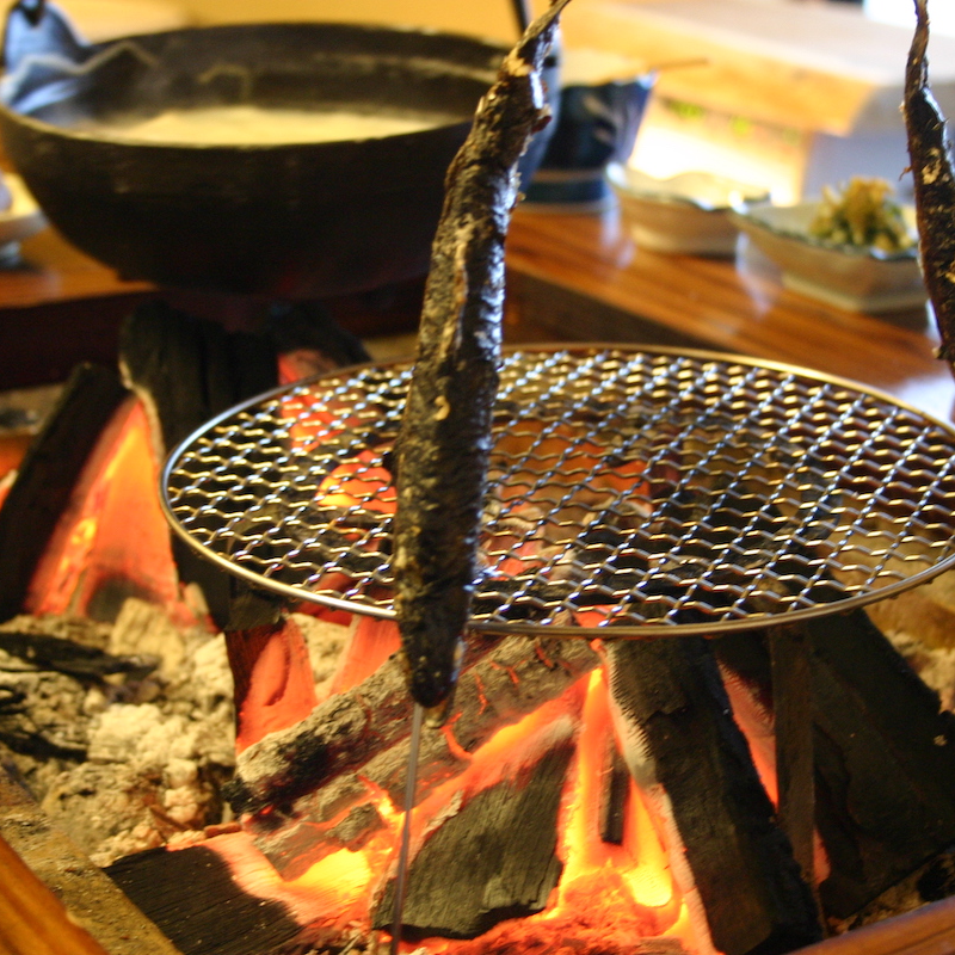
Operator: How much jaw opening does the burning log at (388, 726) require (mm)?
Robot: 50
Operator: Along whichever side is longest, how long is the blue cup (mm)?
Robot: 104
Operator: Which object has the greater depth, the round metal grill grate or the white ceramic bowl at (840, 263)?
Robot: white ceramic bowl
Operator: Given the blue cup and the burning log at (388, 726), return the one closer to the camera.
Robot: burning log
